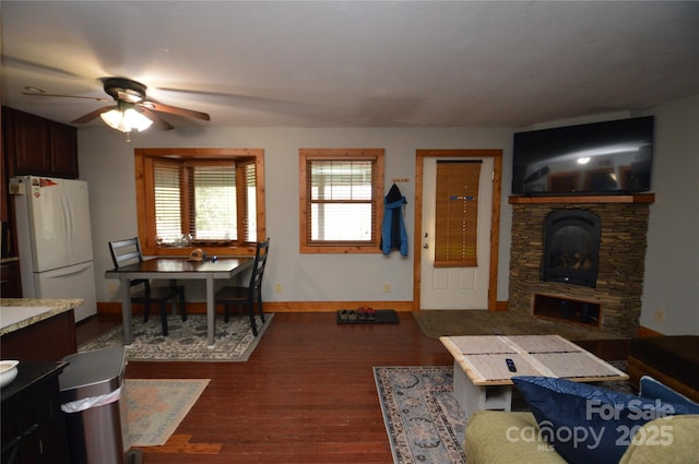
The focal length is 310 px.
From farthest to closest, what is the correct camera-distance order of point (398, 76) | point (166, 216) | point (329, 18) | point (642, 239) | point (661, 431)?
point (166, 216) > point (642, 239) > point (398, 76) > point (329, 18) > point (661, 431)

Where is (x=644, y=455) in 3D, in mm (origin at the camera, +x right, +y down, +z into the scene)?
(754, 571, 782)

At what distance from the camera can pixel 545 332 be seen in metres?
3.53

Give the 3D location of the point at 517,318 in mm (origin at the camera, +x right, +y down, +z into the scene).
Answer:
(2154, 1109, 3938)

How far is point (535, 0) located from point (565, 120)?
2.66m

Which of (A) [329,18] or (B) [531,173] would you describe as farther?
(B) [531,173]

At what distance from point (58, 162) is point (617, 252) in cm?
665

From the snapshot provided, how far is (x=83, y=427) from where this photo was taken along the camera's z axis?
147cm

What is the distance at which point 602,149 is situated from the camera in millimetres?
3438

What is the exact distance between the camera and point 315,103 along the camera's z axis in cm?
309

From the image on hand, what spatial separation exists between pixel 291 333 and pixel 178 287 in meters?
1.52

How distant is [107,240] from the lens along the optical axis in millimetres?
4117

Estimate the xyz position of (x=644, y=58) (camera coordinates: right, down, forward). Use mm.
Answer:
(2111, -1241, 2189)

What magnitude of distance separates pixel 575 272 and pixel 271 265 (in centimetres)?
383

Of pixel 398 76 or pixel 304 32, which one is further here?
pixel 398 76

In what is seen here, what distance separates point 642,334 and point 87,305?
6.58m

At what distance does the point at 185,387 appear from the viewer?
2.47 m

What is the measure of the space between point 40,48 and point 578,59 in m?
3.67

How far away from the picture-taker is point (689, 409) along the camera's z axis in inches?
36.9

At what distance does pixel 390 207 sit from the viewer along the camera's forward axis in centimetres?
400

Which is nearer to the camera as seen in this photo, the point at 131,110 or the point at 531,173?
the point at 131,110

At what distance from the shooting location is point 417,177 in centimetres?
410

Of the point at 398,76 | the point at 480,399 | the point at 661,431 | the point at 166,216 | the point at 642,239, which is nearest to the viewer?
the point at 661,431
